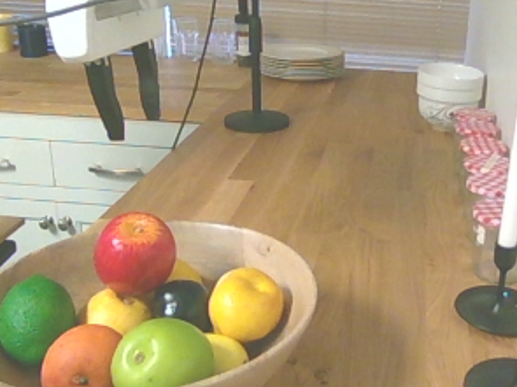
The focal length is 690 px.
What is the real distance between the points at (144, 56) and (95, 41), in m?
0.124
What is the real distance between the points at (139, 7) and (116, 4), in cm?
4.7
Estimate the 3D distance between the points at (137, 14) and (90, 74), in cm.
10.0
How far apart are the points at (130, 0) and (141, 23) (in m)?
0.029
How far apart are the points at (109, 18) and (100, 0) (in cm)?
2.1
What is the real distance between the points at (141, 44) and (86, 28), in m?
0.140
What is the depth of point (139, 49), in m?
0.833
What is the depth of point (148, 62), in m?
0.836
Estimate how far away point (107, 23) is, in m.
0.735
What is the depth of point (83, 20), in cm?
68.6
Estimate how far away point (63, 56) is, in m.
0.703
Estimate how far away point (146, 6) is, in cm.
82.0
